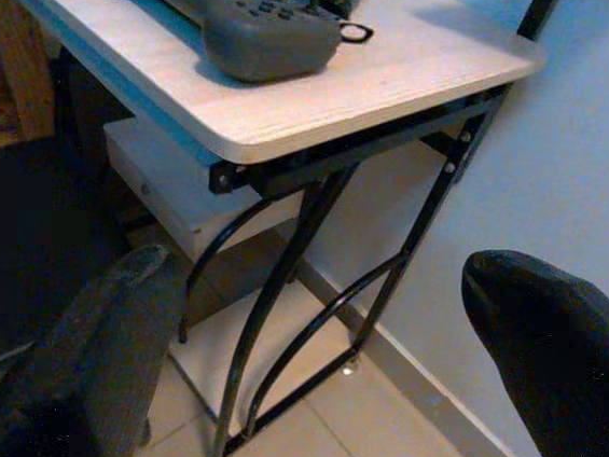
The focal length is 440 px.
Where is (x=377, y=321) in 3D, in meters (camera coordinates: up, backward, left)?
(-0.181, -0.846, -0.141)

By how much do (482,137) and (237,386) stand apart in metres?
0.451

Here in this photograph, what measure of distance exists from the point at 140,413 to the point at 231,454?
0.743 metres

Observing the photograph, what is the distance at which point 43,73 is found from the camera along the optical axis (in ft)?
2.273

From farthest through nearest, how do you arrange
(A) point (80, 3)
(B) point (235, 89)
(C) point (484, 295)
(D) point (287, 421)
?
(D) point (287, 421), (A) point (80, 3), (B) point (235, 89), (C) point (484, 295)

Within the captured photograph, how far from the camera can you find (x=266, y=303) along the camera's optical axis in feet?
1.589

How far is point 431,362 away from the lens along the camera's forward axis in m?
0.835

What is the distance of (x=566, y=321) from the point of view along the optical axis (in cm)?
7.0

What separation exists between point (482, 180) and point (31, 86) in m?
0.722

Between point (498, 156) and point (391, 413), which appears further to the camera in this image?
point (391, 413)

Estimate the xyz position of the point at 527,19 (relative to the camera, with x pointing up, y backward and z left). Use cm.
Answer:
(23.0, -47.8, -24.5)

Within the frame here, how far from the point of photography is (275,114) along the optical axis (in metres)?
0.242

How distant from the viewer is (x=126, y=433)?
0.235 feet

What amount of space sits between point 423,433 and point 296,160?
29.57 inches

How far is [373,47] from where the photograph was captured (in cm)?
35.3

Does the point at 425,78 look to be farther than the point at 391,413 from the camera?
No

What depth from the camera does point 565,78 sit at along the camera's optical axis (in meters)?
0.494

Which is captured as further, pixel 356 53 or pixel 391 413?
pixel 391 413

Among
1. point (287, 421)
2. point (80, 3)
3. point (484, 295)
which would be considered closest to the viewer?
point (484, 295)

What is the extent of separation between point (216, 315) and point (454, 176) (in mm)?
547

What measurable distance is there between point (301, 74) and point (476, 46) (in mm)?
222

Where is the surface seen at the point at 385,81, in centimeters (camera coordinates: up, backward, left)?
(10.5, -30.8, -5.7)

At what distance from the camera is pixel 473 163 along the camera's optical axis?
23.84 inches
